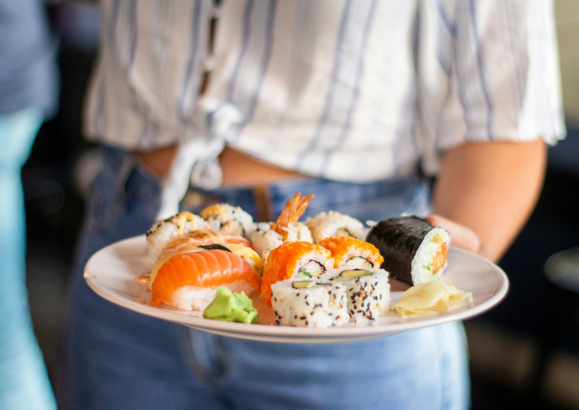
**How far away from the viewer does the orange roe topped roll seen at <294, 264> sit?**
47.5 cm.

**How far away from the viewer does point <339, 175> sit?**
63.7 cm.

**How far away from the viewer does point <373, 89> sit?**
63.0 cm.

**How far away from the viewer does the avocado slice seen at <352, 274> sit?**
49.0 cm.

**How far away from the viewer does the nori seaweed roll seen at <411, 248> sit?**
51.3 cm.

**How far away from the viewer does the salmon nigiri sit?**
47.7 cm.

